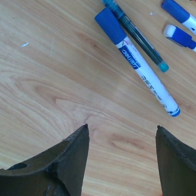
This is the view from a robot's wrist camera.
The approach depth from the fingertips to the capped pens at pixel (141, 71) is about 7.5 centimeters.
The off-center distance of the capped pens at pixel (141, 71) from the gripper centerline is 1.9 centimeters to the right.
